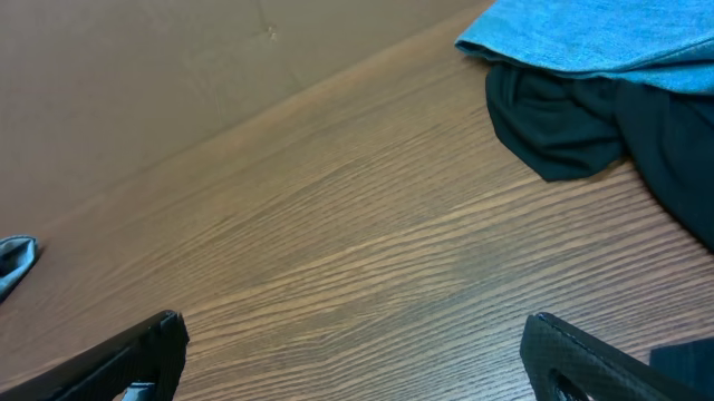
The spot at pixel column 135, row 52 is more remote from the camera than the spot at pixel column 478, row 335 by 0.333 m.
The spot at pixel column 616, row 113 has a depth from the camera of 0.255 m.
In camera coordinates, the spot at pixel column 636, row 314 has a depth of 0.193 m.
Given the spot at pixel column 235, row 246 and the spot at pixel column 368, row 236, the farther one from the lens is the spot at pixel column 235, row 246.
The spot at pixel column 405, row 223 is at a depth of 0.310 m.
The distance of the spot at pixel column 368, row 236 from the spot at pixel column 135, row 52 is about 0.496 m.
